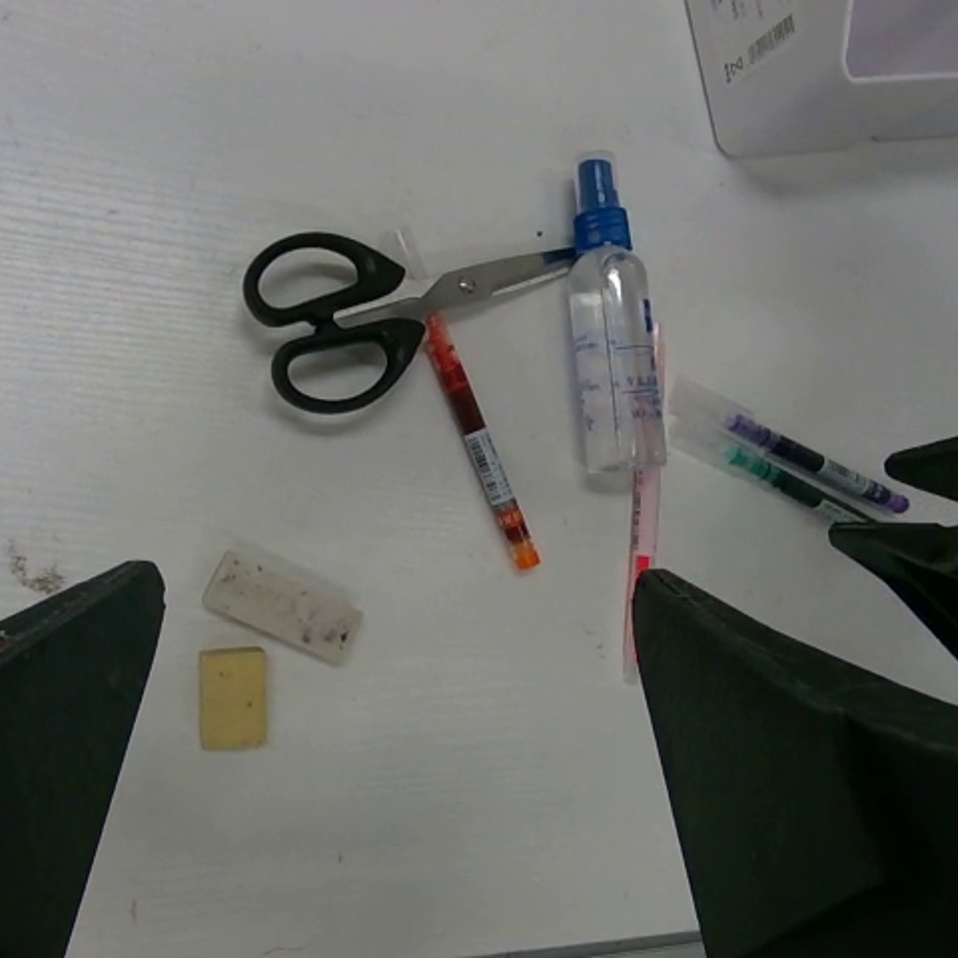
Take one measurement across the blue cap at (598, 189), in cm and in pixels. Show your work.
Real size ~ 3.7 cm
Edge pixels: (596, 154), (603, 243)
Apparent size = sqrt((603 - 596)**2 + (243 - 154)**2) = 89 px
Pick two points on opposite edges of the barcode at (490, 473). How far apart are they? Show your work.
Real size ~ 2.9 cm
Edge pixels: (475, 434), (502, 503)
Apparent size = sqrt((502 - 475)**2 + (503 - 434)**2) = 74 px
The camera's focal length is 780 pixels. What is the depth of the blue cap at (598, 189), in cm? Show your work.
Depth = focal length * real size / apparent size = 780 * 3.7 / 89 = 32.4 cm
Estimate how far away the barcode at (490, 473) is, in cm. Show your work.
Depth = focal length * real size / apparent size = 780 * 2.9 / 74 = 30.6 cm
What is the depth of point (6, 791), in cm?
9.6
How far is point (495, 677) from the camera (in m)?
0.309
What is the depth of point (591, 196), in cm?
31.5
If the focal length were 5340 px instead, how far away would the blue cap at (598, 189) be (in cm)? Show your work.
Depth = focal length * real size / apparent size = 5340 * 3.7 / 89 = 222.0 cm
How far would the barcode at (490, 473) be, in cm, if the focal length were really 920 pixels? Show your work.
Depth = focal length * real size / apparent size = 920 * 2.9 / 74 = 36.1 cm
